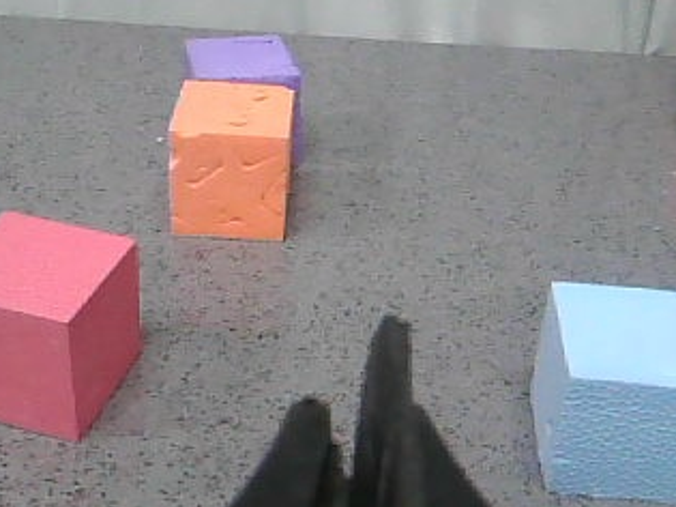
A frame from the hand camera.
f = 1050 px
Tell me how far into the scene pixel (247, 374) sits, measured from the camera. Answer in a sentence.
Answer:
It's about 46.4 cm away.
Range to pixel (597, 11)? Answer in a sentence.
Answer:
That's 78.2 cm.
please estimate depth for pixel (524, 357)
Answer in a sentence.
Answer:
Its depth is about 48.4 cm.
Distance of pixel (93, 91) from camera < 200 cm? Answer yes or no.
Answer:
yes
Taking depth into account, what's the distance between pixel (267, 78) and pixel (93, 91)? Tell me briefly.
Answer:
Looks like 16.9 cm.
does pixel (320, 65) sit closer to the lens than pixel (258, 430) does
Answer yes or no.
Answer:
no
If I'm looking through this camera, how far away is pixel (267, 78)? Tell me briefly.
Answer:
58.0 cm or so.
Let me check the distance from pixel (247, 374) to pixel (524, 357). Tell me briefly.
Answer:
Approximately 12.7 cm.
